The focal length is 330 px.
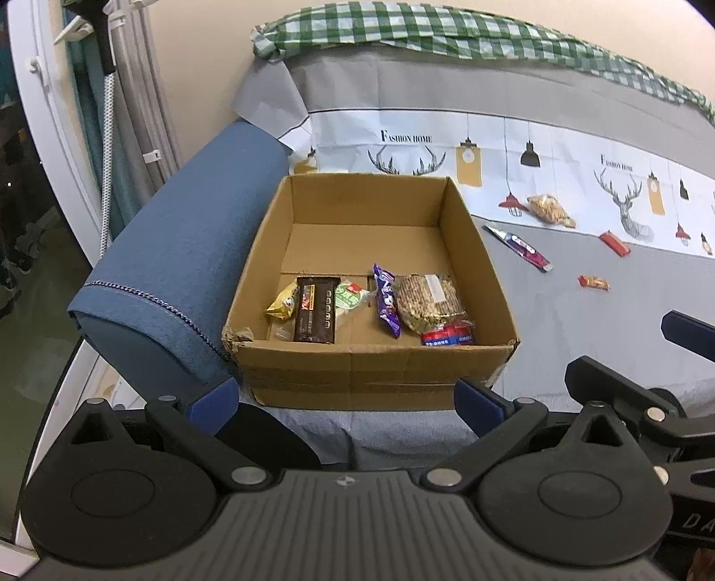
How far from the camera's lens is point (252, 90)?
2.110ft

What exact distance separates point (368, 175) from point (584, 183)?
597 mm

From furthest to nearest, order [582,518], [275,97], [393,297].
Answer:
[275,97]
[393,297]
[582,518]

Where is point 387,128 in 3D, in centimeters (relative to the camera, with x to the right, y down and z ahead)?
(9.1, -39.6, 70.5)

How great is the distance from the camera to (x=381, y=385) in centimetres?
32.5

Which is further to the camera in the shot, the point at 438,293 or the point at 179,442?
the point at 438,293

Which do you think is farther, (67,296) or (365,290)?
(67,296)

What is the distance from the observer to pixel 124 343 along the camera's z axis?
0.293 m

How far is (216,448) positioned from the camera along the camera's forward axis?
0.222 feet

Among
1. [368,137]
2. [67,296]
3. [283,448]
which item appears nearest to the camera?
[283,448]

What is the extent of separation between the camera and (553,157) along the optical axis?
2.184ft

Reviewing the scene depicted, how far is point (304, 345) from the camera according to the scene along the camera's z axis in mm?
289

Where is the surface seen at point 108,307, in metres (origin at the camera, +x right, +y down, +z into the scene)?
(-0.246, 0.009, 0.278)

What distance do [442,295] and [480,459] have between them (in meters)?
0.354

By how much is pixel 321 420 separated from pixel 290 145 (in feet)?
1.786

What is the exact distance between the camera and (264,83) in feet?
2.070

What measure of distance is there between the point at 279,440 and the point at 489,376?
0.254 metres

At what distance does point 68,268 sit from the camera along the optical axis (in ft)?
2.855

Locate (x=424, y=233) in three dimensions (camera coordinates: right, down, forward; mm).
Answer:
(132, -113, 562)

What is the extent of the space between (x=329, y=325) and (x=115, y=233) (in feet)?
2.787

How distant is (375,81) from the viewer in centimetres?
65.1

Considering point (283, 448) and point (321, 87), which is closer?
point (283, 448)

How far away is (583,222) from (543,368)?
0.461 metres
